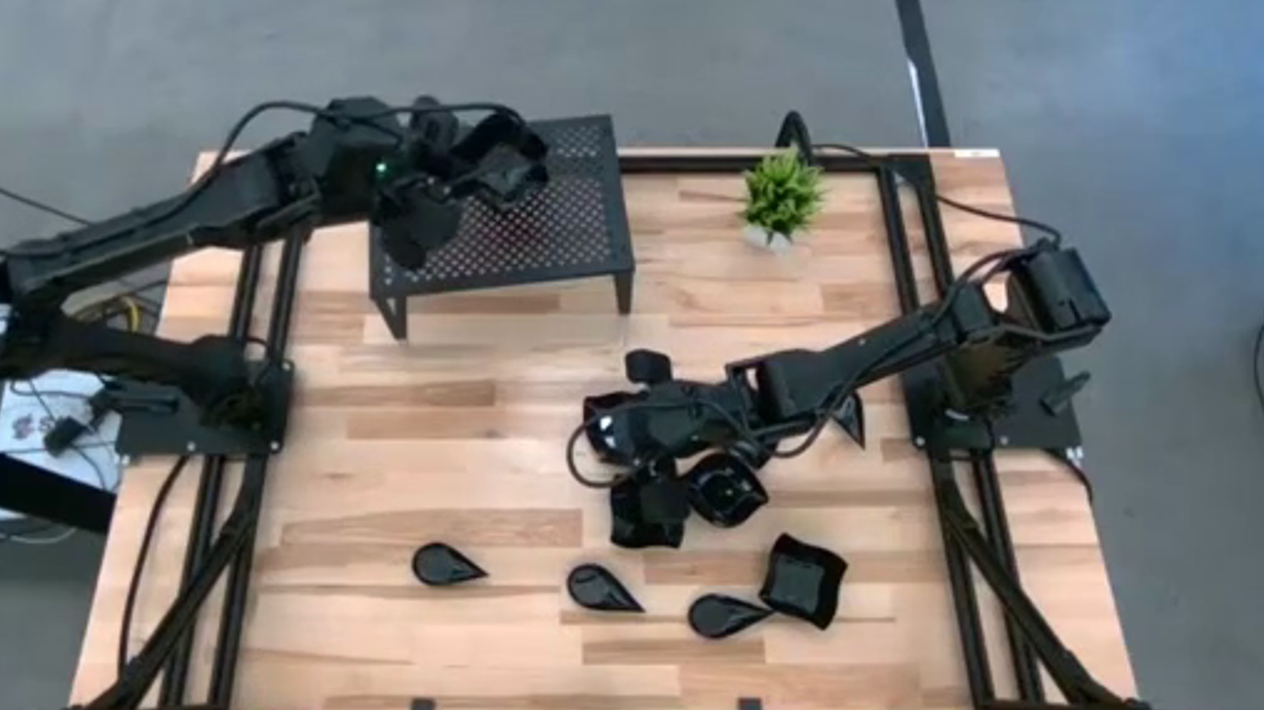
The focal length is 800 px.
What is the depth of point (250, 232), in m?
0.690
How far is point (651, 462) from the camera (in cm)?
79.7
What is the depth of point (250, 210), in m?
0.677
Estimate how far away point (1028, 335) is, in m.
0.656
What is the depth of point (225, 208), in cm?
67.9
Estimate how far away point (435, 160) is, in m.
0.796
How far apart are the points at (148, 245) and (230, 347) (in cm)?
28.1
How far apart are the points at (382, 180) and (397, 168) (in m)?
0.027
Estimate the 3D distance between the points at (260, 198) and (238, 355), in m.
0.316
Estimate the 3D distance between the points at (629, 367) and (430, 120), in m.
0.346
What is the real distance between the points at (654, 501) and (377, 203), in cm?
41.5
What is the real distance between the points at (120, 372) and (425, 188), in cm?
37.3
